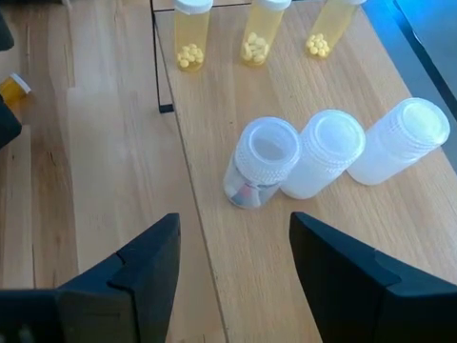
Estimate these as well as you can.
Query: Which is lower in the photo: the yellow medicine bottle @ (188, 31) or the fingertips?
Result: the fingertips
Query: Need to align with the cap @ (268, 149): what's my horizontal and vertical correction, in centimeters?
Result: 1.8 right; 1.2 up
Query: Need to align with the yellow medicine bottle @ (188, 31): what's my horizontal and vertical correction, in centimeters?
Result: 2.6 left; 7.1 up
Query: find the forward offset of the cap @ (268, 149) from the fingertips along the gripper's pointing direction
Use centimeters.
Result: 5.2
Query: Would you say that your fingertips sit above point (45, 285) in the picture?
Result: yes
